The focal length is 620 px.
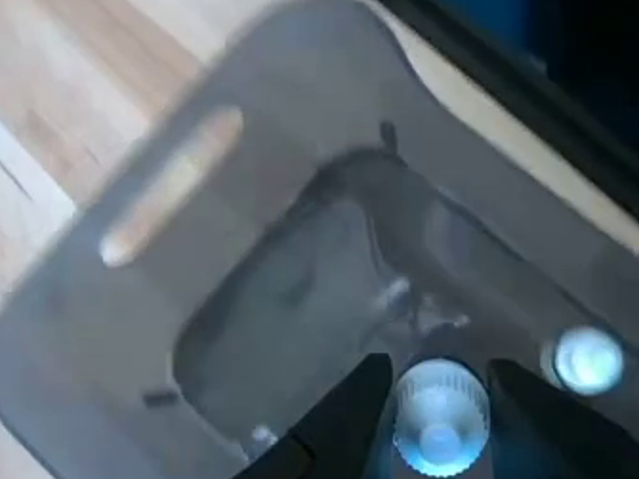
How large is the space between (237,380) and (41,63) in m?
0.159

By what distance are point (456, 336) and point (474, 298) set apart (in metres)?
0.015

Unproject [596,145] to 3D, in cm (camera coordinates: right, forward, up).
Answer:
(10.4, 22.4, 3.5)

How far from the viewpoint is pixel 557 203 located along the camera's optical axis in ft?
0.729

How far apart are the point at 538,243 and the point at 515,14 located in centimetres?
10.6

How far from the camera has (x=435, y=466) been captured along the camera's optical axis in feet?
0.308

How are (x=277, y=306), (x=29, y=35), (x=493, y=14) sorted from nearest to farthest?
(x=277, y=306) < (x=493, y=14) < (x=29, y=35)

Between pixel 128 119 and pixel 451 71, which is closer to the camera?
pixel 451 71

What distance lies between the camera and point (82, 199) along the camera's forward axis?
259 mm

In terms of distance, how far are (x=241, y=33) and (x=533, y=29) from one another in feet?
0.404

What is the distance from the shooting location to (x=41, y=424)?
0.565 ft

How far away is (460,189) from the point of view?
23.0 cm

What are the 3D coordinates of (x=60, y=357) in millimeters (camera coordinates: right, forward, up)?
(-71, 177, -33)

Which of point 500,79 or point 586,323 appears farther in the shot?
point 500,79

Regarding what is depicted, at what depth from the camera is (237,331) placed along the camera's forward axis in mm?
235

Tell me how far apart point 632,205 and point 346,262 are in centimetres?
10.8

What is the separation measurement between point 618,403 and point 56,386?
0.180 m

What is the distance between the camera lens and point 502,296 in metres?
0.218

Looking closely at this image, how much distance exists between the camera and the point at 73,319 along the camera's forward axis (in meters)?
0.178

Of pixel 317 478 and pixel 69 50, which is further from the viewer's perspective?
pixel 69 50

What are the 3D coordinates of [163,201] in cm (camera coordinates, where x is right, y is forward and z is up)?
(-6.1, 25.2, 1.5)

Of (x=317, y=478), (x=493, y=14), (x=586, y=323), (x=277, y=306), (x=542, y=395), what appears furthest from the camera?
(x=493, y=14)

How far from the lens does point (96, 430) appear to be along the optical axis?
0.779 ft
